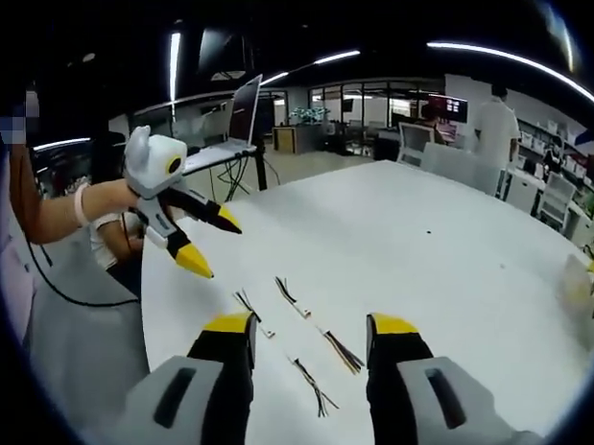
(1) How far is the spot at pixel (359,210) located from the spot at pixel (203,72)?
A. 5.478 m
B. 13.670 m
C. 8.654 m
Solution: A.
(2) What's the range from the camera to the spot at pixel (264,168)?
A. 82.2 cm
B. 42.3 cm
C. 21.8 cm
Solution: A.
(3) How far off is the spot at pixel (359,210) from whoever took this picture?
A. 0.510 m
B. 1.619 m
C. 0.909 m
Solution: A.
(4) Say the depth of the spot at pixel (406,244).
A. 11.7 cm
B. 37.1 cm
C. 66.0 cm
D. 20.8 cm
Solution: B.
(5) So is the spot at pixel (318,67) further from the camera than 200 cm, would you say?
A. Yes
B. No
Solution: A.
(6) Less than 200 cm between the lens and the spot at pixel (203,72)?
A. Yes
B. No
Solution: B.
